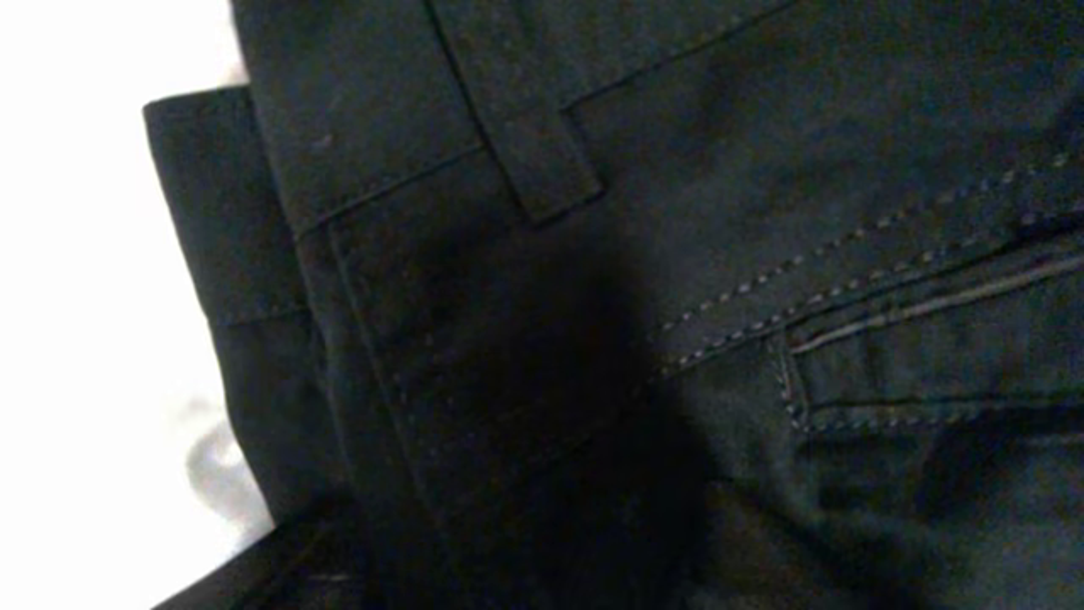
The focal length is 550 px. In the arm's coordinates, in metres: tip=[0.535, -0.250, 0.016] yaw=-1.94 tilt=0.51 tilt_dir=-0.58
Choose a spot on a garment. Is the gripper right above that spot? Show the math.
Garment: at (661, 244)
Going straight down, the gripper lands at: (535, 504)
Gap right in the picture ~ 0.018 m
Gap up in the picture ~ 0.043 m
Picture right, in the arm's axes = (cos(yaw), sin(yaw)) = (cos(-1.94), sin(-1.94)) = (-0.361, -0.933)
Picture up, in the arm's axes = (-sin(yaw), cos(yaw)) = (0.933, -0.361)
Move = gap right * picture right + gap up * picture up = 0.018 * (-0.361, -0.933) + 0.043 * (0.933, -0.361) = (0.034, -0.032) m
Goal = tip + move = (0.535, -0.250) + (0.034, -0.032) = (0.569, -0.282) m
Distance to move = sqrt(0.034**2 + (-0.032)**2) = 0.047 m
Lined up (within 0.02 m)? 0.047 >= 0.02, so no
